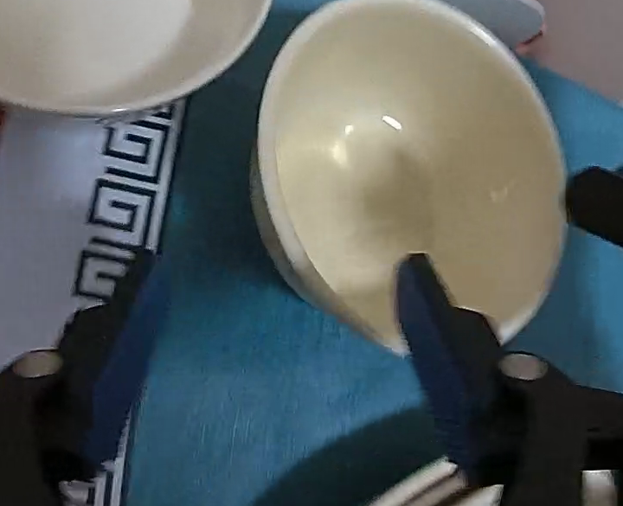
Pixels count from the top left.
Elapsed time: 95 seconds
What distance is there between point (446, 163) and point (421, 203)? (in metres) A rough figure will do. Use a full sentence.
The actual distance between point (446, 163) and point (421, 203) is close to 0.02 metres.

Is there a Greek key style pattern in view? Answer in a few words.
Yes, on the left side

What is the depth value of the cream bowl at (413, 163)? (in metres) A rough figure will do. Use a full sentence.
From the lens, the cream bowl at (413, 163) is about 0.20 metres away.

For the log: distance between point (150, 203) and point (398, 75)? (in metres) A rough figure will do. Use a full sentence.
The Euclidean distance from point (150, 203) to point (398, 75) measures 0.10 metres.

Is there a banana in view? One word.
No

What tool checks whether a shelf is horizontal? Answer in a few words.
A spirit level

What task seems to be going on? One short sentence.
A gripper seems to be gripping or releasing a cream bowl on a blue surface.

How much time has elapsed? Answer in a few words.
95 seconds

